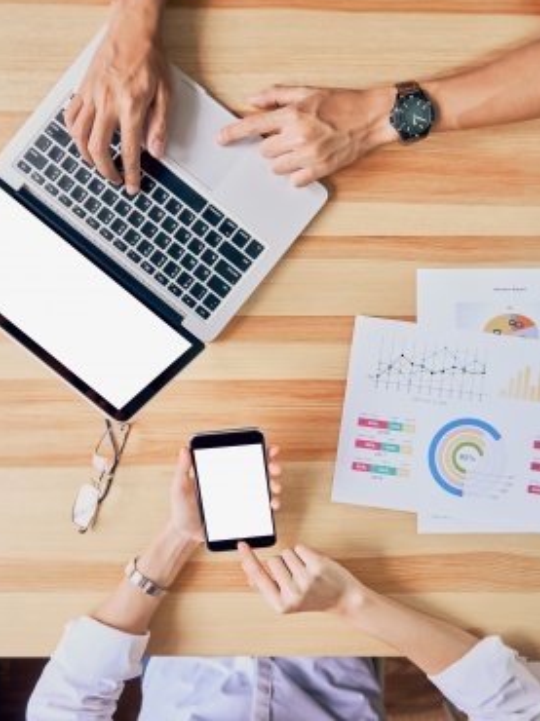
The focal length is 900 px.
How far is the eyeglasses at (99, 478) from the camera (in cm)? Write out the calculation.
Edges: (120, 422), (78, 532)
Real size ≈ 13.0 cm
Apparent size = sqrt((120 - 78)^2 + (532 - 422)^2) = 118 px
Depth = focal length * real size / apparent size = 900 * 13.0 / 118 = 99.2 cm
